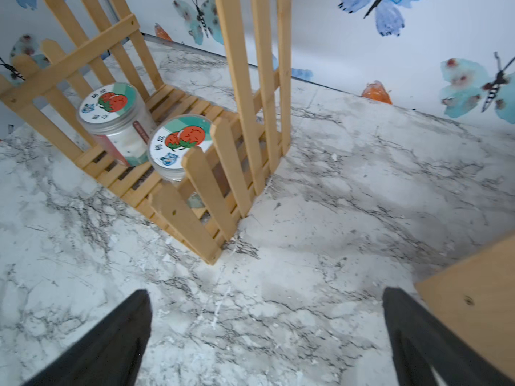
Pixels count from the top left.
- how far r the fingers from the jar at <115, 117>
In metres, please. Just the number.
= 0.309
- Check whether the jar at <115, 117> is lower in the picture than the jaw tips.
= no
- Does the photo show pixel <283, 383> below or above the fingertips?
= below
